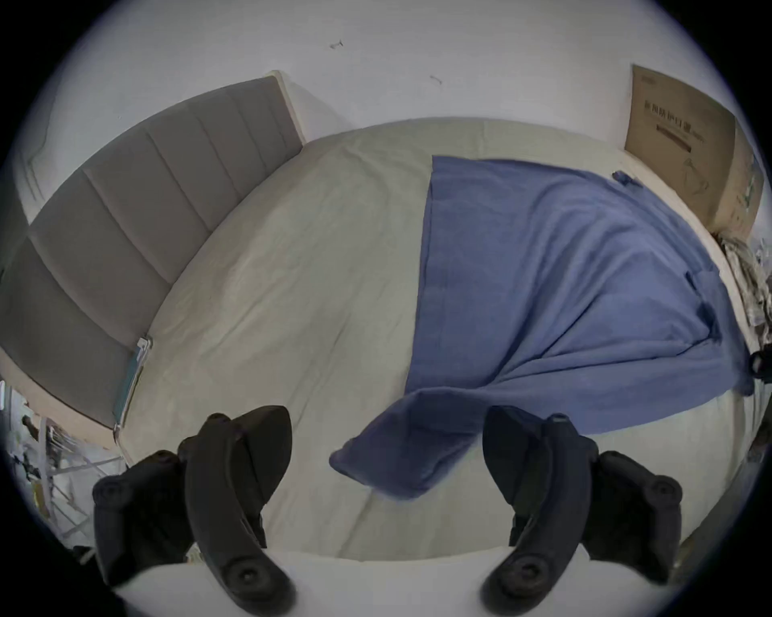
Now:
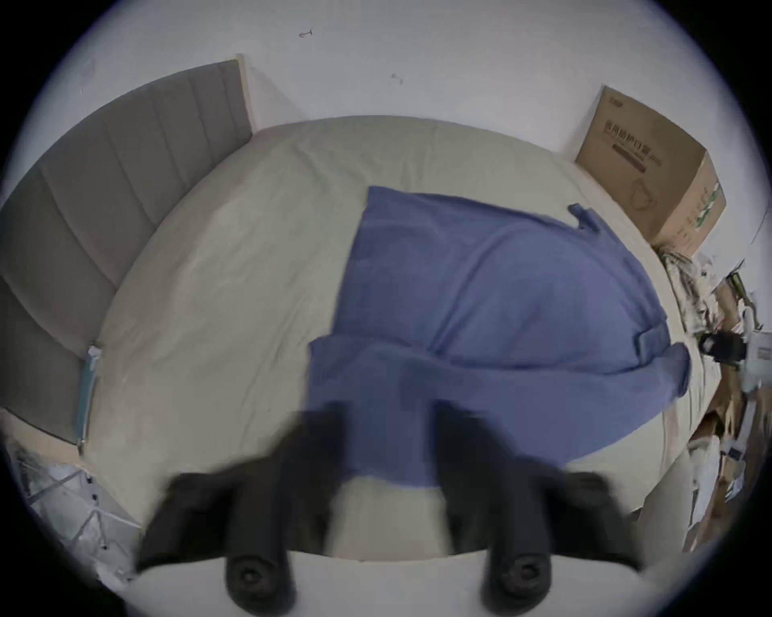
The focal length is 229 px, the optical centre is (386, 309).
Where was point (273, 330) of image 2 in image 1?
[332, 318]
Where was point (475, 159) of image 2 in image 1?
[528, 147]
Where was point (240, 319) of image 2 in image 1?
[295, 308]
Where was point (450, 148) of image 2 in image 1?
[501, 139]
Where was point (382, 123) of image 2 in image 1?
[428, 123]
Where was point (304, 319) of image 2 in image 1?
[367, 306]
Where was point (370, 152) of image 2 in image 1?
[421, 148]
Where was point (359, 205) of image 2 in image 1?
[419, 193]
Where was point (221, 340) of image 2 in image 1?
[274, 330]
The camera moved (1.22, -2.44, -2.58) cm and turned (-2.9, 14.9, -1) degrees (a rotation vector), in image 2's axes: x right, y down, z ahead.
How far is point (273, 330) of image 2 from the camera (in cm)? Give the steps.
Same point in image 1: (332, 318)
Lens distortion: too large to triangulate
Estimated depth ≈ 21.3 cm
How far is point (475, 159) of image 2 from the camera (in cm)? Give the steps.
Same point in image 1: (528, 147)
Lens distortion: too large to triangulate
Estimated depth ≈ 46.2 cm
